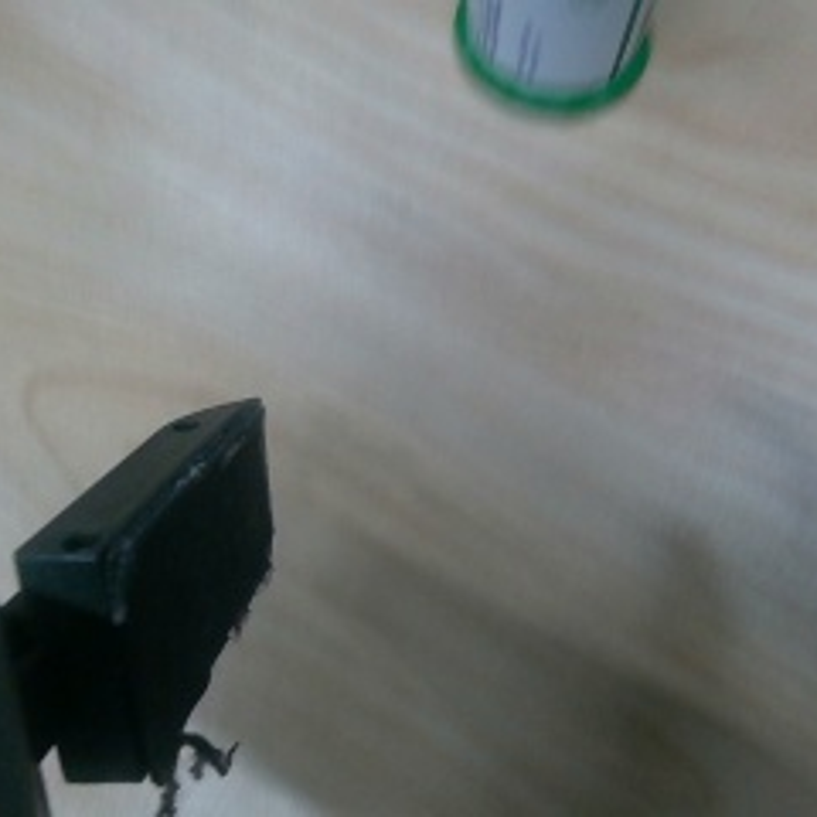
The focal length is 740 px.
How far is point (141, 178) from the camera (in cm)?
13.2
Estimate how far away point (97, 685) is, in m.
0.06
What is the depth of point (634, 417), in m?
0.12
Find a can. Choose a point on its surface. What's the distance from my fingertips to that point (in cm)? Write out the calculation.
Where the fingertips would meet: at (543, 465), depth ≈ 11.2 cm
Can: at (553, 52), depth ≈ 13.0 cm
Forward = object depth - fingertip depth = 13.0 - 11.2 = 1.8 cm
Right of the fingertips ≈ 0.3 cm
Down from the fingertips ≈ -7.1 cm
Distance = √(forward² + right² + down²) = √(1.8² + 0.3² + (-7.1)²) = 7.3 cm
